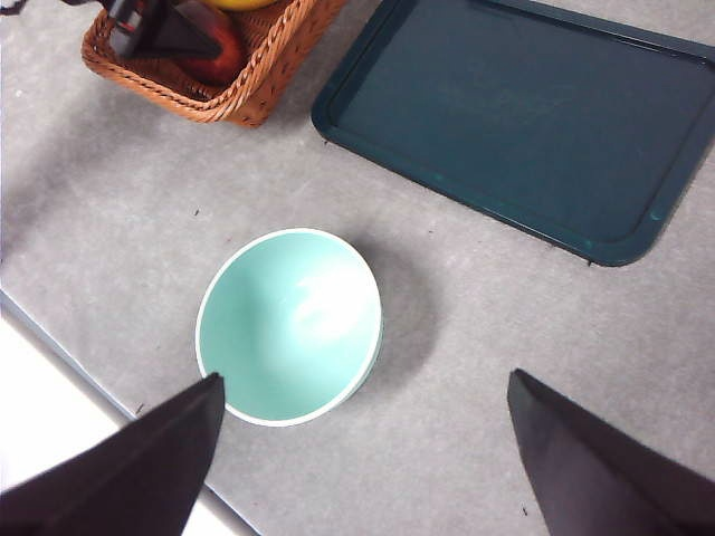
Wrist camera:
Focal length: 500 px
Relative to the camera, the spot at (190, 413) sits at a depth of 10.1 cm.
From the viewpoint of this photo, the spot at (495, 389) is 30.7 cm away.
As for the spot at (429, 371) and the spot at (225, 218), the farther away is the spot at (225, 218).
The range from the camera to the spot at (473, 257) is 33.7 cm.
